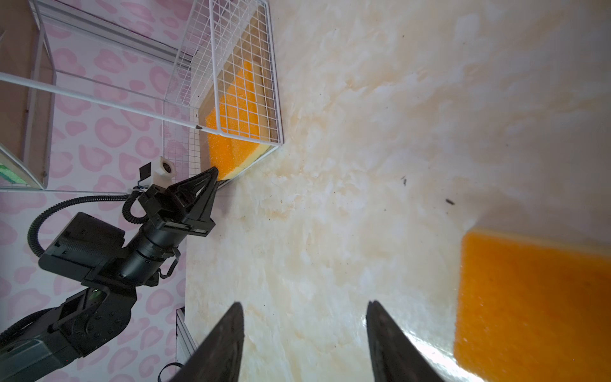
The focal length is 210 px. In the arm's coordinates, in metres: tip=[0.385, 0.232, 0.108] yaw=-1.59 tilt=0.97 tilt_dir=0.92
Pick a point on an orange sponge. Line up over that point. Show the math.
Orange sponge: pixel (533, 332)
Going straight down, the gripper lands at: (402, 268)
Offset right in the image ≈ 0.066 m
Offset up in the image ≈ -0.009 m
Image right, in the arm's axes = (cos(yaw), sin(yaw)) = (cos(-1.59), sin(-1.59)) = (-0.019, -1.000)
Image up, in the arm's axes = (-sin(yaw), cos(yaw)) = (1.000, -0.019)
Move = offset right × image right + offset up × image up = 0.066 × (-0.019, -1.000) + (-0.009) × (1.000, -0.019) = (-0.010, -0.066) m
New position = tip + move = (0.385, 0.232) + (-0.010, -0.066) = (0.375, 0.166) m
Length of the move = √((-0.010)² + (-0.066)²) = 0.067 m
Already lined up (within 0.02 m)? 0.067 ≥ 0.02, so no
